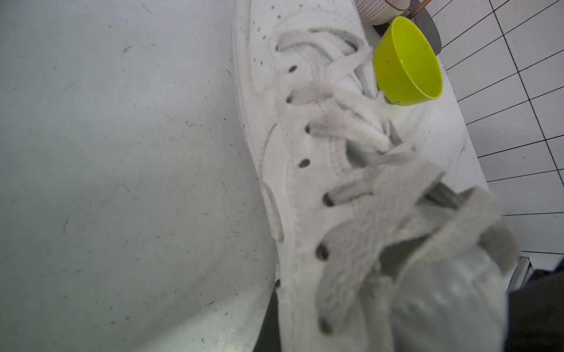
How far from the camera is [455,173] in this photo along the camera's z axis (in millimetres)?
362

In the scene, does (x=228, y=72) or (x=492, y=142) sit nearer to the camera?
(x=228, y=72)

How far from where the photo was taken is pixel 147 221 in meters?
0.122

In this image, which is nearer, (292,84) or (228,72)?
(292,84)

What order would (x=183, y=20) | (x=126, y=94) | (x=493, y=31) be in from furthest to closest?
(x=493, y=31), (x=183, y=20), (x=126, y=94)

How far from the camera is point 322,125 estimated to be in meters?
0.070

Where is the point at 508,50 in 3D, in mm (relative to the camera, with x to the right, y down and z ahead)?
(470, -254, 424)

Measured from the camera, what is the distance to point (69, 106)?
0.115 m

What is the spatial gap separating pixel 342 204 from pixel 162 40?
6.94 inches

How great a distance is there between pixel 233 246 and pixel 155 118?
0.327 feet

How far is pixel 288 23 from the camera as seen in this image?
9.6 centimetres

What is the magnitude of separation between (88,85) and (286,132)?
0.135 metres

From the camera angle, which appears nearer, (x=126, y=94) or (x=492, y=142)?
(x=126, y=94)

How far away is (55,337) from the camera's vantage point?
9.5cm

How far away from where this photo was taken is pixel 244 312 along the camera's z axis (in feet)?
0.453

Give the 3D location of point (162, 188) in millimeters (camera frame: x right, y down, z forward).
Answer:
(-83, 7, 129)

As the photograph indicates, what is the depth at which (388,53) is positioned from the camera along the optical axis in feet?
0.821

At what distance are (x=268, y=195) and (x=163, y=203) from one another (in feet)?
0.295

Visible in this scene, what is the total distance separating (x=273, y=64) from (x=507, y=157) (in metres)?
0.628

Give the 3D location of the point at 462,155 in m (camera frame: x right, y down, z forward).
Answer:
(0.349, -0.040, 0.400)

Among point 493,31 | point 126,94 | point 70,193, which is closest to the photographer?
point 70,193

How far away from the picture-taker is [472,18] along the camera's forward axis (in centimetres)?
45.8

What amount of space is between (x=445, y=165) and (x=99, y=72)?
45.4 centimetres
